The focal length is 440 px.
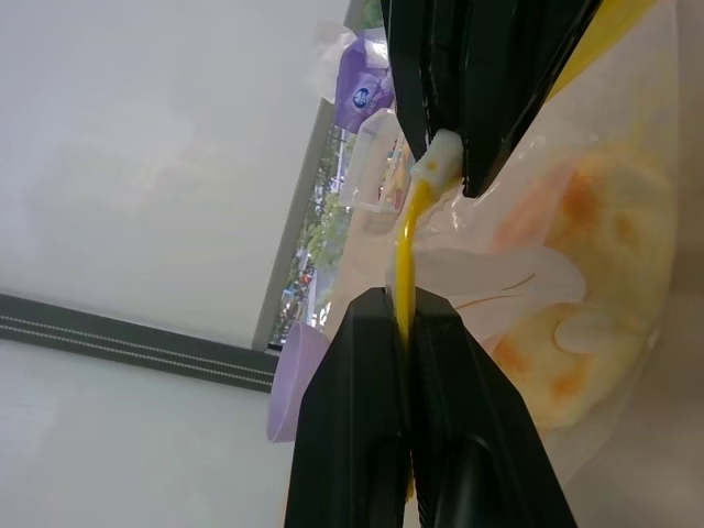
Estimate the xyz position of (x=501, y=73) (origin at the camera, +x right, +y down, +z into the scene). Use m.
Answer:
(0.023, -0.031, 0.068)

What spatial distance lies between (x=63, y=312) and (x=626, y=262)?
0.754 metres

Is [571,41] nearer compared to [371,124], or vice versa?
[571,41]

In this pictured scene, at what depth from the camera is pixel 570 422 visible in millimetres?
139

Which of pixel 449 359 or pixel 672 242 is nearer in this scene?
pixel 449 359

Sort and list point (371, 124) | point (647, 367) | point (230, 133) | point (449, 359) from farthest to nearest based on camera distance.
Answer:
point (230, 133) > point (371, 124) > point (647, 367) > point (449, 359)

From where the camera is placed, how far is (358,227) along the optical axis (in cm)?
49.2

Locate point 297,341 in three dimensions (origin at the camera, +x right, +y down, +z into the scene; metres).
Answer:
(-0.060, 0.077, 0.456)

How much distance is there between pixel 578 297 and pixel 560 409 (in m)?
0.038

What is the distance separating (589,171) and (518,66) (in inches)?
4.32

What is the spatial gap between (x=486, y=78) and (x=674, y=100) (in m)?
0.115

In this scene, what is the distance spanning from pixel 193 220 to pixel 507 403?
2.312ft

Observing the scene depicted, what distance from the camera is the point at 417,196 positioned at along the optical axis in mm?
81

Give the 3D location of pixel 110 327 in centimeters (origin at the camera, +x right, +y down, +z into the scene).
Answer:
(-38.6, 9.3, 67.6)

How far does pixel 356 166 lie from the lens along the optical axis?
395 mm

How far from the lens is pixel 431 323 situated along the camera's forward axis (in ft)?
0.241

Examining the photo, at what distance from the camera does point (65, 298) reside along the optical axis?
26.94 inches

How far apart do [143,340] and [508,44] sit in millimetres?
734

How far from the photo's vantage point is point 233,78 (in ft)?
2.276

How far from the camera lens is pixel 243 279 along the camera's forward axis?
73.0 centimetres

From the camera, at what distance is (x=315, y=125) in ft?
2.449

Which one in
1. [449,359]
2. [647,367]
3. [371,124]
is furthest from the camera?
[371,124]

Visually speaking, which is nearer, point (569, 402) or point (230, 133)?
point (569, 402)
